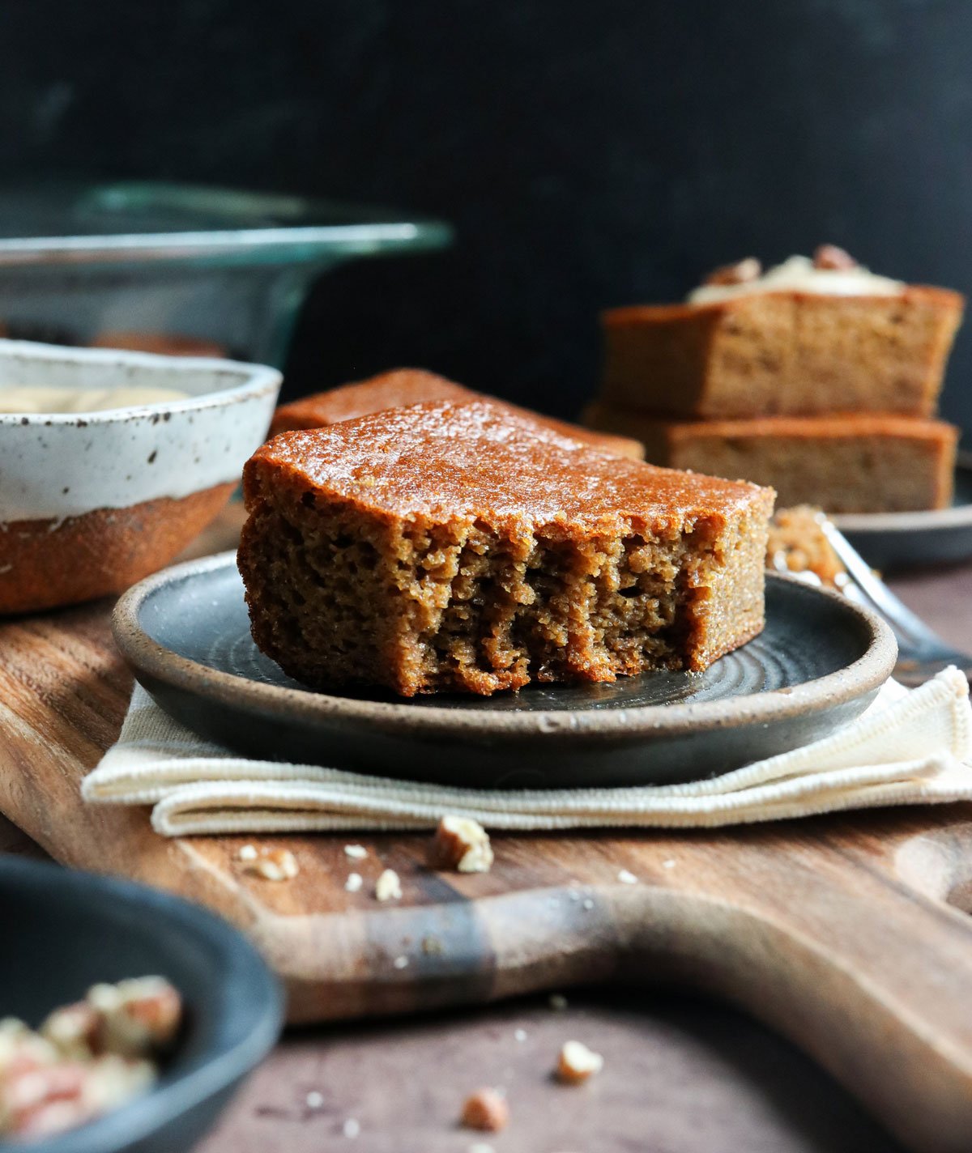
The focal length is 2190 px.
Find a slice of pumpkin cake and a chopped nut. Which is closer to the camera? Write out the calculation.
Slice of pumpkin cake: at (488, 554), depth: about 40.9 cm
Chopped nut: at (135, 1014), depth: about 30.3 cm
Comparison: 30.3 < 40.9
Answer: chopped nut
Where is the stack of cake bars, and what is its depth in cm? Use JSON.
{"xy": [792, 392], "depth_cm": 69.4}
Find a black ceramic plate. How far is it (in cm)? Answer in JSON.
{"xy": [505, 726], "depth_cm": 37.1}
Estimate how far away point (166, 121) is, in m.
0.802
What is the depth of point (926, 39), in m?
0.787
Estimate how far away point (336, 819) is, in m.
0.375
